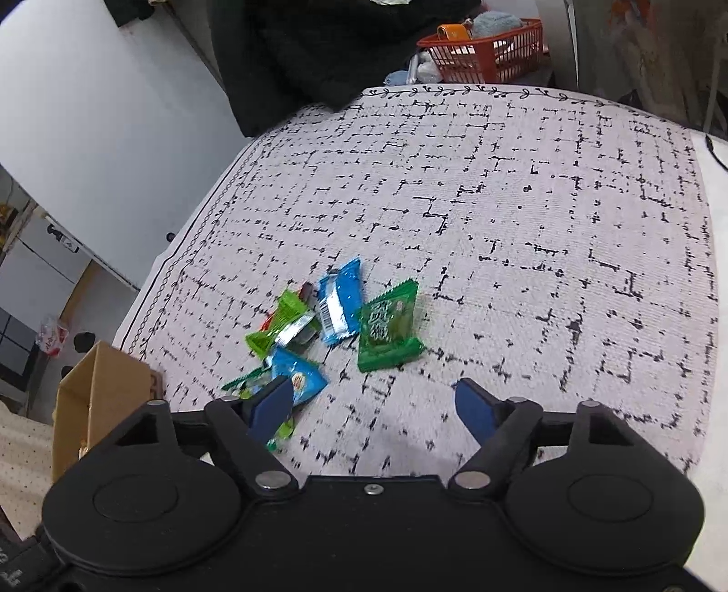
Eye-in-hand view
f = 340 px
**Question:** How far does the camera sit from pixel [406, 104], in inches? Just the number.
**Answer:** 15.6

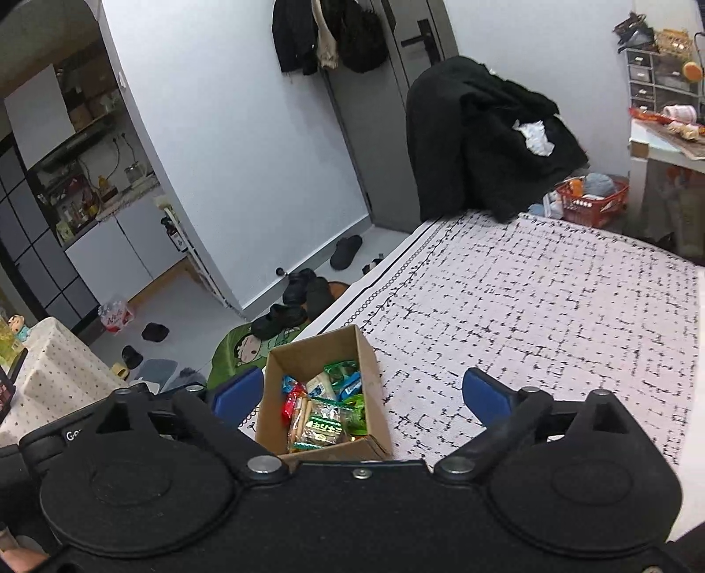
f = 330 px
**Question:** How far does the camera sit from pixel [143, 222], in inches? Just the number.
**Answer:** 80.7

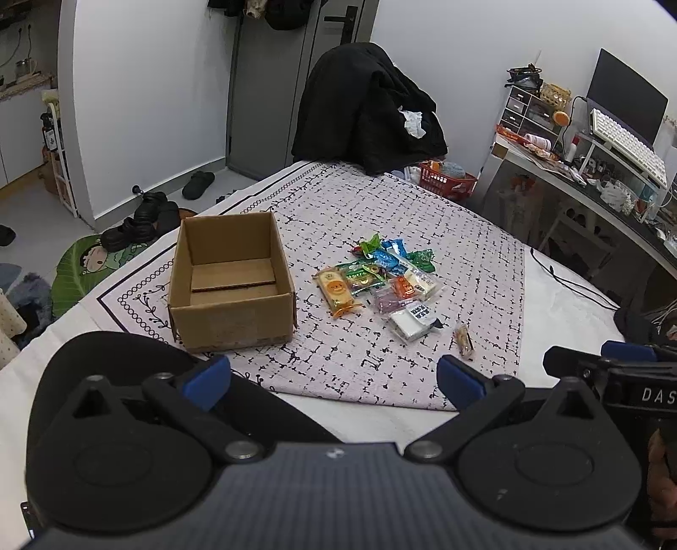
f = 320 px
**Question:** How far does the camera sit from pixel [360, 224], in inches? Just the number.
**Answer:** 26.8

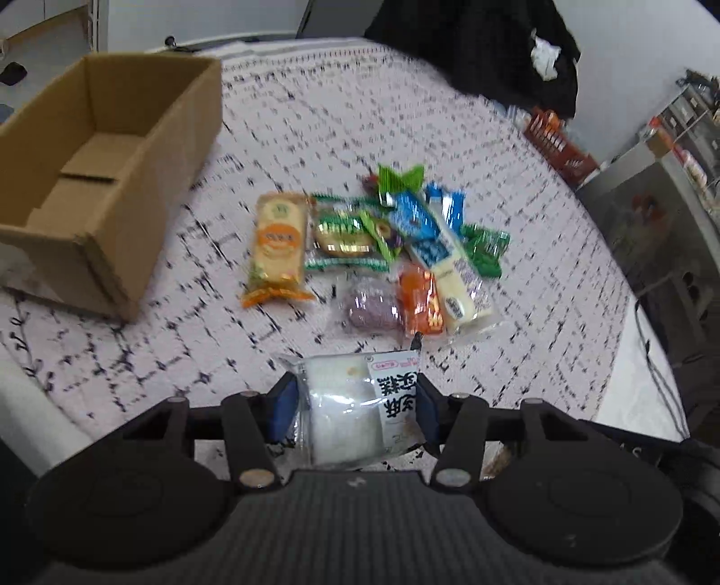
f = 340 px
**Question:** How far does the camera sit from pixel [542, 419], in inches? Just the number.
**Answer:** 3.3

